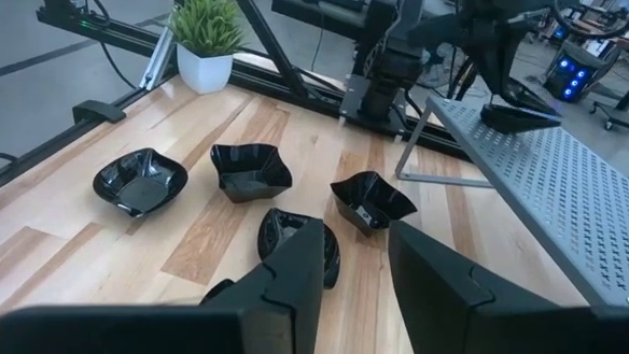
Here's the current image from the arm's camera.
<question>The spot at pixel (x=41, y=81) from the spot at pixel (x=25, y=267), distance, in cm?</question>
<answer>222 cm or so.</answer>
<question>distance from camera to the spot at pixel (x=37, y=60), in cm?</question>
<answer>I'd say 213 cm.</answer>
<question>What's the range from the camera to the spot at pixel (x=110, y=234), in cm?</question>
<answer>Roughly 34 cm.</answer>
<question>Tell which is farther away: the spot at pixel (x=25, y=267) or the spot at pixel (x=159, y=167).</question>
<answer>That would be the spot at pixel (x=159, y=167).</answer>
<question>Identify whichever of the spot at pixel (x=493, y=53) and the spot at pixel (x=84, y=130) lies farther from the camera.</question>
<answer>The spot at pixel (x=84, y=130) is the farther one.</answer>
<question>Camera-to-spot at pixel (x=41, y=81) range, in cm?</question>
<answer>198 cm.</answer>
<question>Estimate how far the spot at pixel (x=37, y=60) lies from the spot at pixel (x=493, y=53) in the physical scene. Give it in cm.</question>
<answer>About 264 cm.</answer>
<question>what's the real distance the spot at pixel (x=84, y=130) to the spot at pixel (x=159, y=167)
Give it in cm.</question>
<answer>Estimated: 13 cm.</answer>
